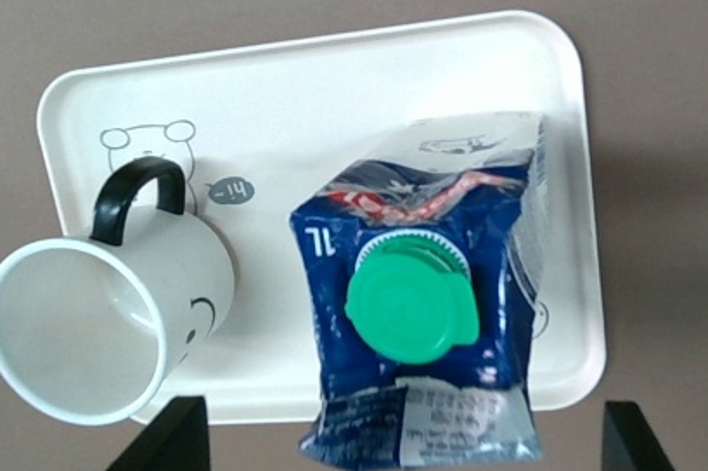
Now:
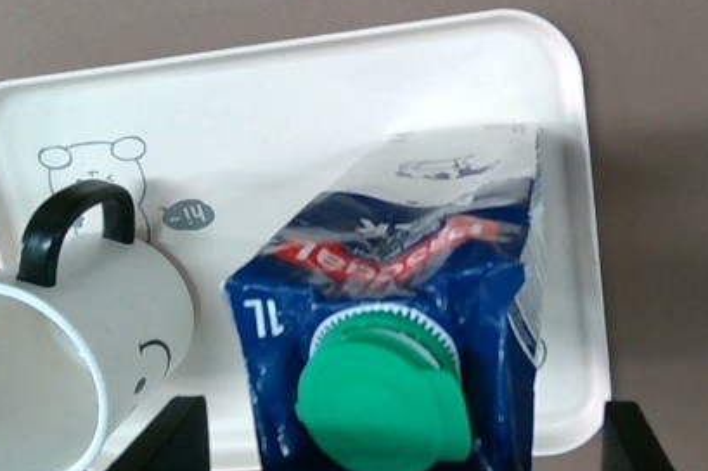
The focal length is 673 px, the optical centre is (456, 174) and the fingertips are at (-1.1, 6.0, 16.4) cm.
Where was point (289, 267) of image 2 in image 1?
[339, 205]
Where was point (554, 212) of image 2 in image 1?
[557, 196]
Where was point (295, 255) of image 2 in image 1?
[342, 198]
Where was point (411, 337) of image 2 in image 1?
[434, 253]
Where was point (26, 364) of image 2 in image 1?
[95, 315]
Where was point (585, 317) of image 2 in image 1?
[584, 287]
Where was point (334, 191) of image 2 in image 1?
[367, 159]
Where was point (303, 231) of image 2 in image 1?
[345, 185]
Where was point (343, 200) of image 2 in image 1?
[375, 165]
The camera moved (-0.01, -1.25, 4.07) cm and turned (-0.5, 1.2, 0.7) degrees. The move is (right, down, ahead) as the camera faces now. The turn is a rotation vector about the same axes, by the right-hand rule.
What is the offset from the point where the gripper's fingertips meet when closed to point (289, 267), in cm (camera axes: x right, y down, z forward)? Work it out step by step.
Same point in image 1: (339, 205)
Lens distortion: small
Without the rotation = (339, 205) rotated by (0.5, -1.2, -0.7) degrees = (325, 201)
Parallax in y = 201 - 267 = -66 px
Pixels from centre = 201 - 174 = 27 px
Depth = (focal length · move down - pixels from centre · move ahead) / parallax = (673 · (-1.25) - 27 · 4.07) / (-66) = (-841.25 - 109.89) / (-66) = -951.14 / (-66) = 14.4 cm
Right of the camera = (x - centre x) · depth / focal length = (289 - 456) · 14.4 / 673 = -3.6 cm
Down from the camera = (y - centre y) · depth / focal length = (267 - 174) · 14.4 / 673 = 2.0 cm
Offset = (right, down, depth) - fingertips = (-3.6, 2.0, 14.4) - (-1.1, 6.0, 16.4) = (-2.5, -4.0, -2.0) cm
Between the fingers? no
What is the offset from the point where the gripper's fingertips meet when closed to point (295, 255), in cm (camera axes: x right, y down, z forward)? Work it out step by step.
Same point in image 1: (342, 198)
Lens distortion: small
Without the rotation = (342, 198) rotated by (0.5, -1.2, -0.7) degrees = (328, 194)
Parallax in y = 194 - 255 = -61 px
Pixels from centre = 194 - 174 = 20 px
Depth = (focal length · move down - pixels from centre · move ahead) / parallax = (673 · (-1.25) - 20 · 4.07) / (-61) = (-841.25 - 81.4) / (-61) = -922.65 / (-61) = 15.1 cm
Right of the camera = (x - centre x) · depth / focal length = (295 - 456) · 15.1 / 673 = -3.6 cm
Down from the camera = (y - centre y) · depth / focal length = (255 - 174) · 15.1 / 673 = 1.8 cm
Offset = (right, down, depth) - fingertips = (-3.6, 1.8, 15.1) - (-1.1, 6.0, 16.4) = (-2.5, -4.2, -1.3) cm
Between the fingers? no
